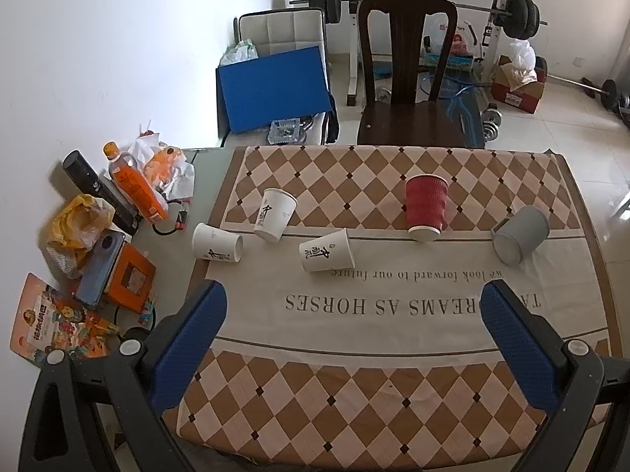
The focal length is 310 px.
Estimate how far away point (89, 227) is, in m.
0.464
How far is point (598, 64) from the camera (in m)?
2.073
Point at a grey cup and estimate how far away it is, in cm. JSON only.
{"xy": [521, 235], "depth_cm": 50.9}
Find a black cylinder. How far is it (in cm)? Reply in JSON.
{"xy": [97, 190], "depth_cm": 48.7}
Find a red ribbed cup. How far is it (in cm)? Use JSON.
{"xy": [426, 208], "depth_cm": 57.4}
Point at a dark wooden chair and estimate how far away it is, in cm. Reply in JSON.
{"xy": [408, 71], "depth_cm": 129.7}
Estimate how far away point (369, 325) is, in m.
0.500
